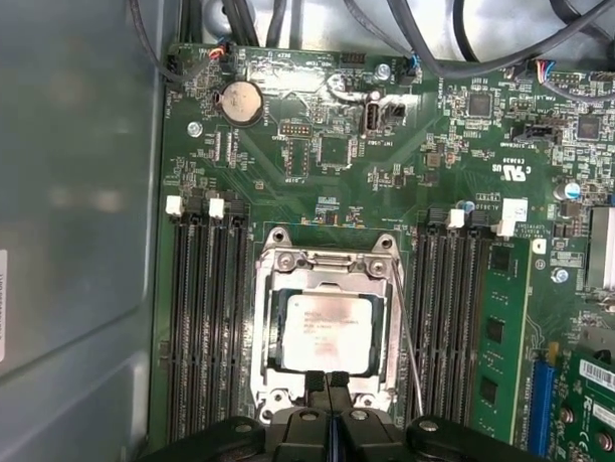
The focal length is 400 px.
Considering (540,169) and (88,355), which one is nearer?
(88,355)

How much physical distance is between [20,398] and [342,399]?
3.80 inches

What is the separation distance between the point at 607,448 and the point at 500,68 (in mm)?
180

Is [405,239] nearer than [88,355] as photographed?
No

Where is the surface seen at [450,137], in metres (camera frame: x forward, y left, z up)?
(0.207, -0.074, 0.048)

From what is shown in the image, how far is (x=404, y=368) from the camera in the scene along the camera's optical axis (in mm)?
208

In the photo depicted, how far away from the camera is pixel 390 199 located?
207 millimetres

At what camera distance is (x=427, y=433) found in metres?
0.103

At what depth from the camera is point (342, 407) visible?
0.414 feet

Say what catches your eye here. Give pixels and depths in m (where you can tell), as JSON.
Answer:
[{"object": "thin wire locking lever", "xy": [408, 340]}, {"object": "grey case wall", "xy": [67, 219], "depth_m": 0.131}, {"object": "cpu cover", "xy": [272, 321], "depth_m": 0.204}]

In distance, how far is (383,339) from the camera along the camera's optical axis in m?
0.203

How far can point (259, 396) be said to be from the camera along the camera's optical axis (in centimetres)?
20.6

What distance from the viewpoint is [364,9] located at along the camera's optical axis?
0.217 metres

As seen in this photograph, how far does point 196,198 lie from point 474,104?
149 mm

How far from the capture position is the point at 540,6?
21.9 cm

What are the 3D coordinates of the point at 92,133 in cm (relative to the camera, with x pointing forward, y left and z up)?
(14.3, 7.8, 3.5)

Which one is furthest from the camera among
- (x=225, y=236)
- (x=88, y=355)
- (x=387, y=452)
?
(x=225, y=236)

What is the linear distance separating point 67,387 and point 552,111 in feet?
0.824
